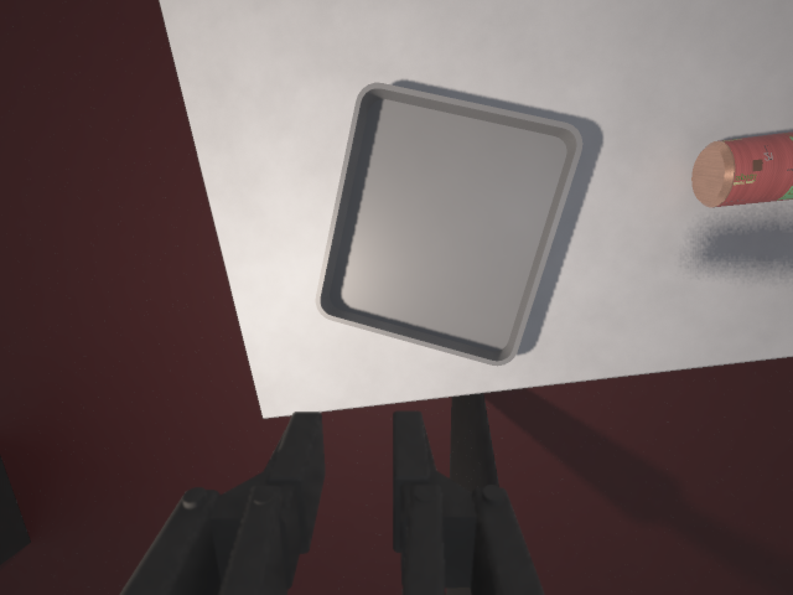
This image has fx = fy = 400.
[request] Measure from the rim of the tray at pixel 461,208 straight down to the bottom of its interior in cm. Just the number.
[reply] 3
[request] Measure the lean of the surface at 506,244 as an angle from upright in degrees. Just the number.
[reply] 90
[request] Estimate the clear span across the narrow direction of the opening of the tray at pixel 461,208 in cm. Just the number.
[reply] 19
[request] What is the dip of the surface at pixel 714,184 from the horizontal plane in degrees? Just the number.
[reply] 90
